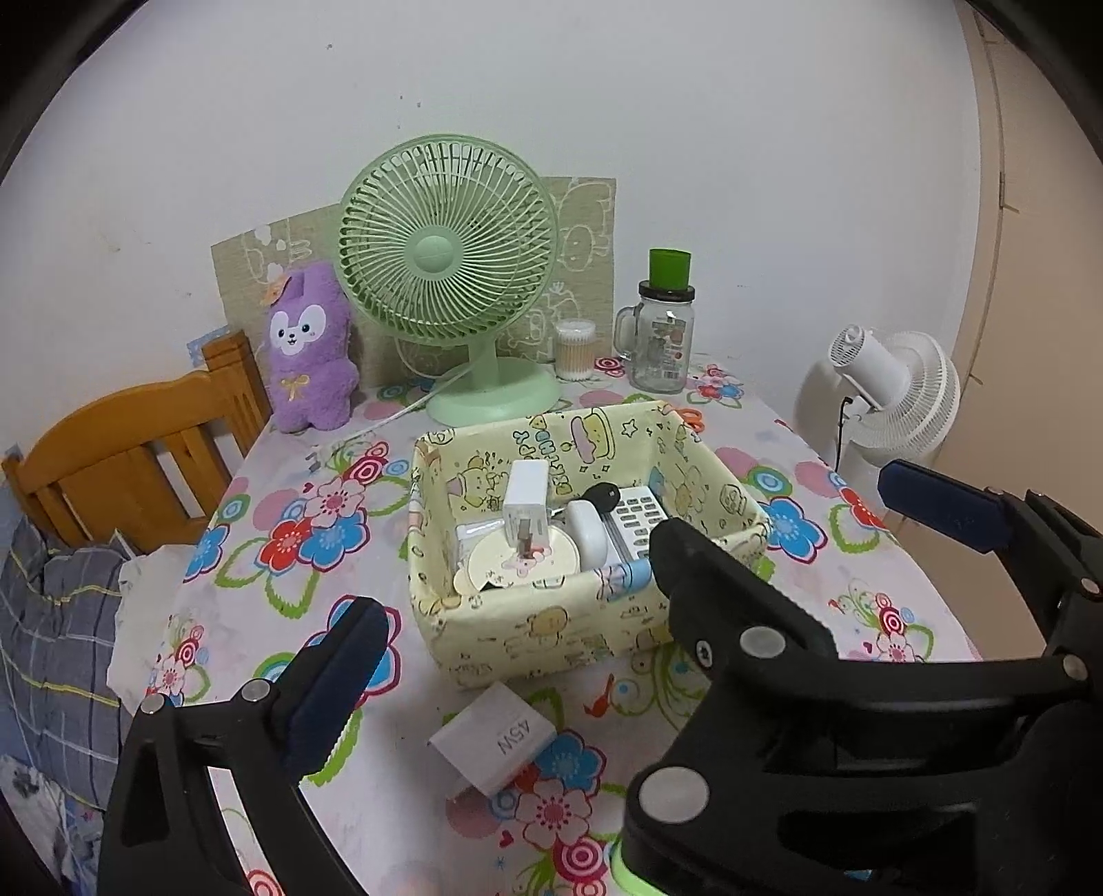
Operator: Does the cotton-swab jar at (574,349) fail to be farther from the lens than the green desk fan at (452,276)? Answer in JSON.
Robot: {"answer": "no"}
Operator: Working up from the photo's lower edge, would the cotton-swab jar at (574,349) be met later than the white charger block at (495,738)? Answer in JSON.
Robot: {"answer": "yes"}
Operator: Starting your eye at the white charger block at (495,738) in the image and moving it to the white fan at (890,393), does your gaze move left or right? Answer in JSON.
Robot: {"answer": "right"}
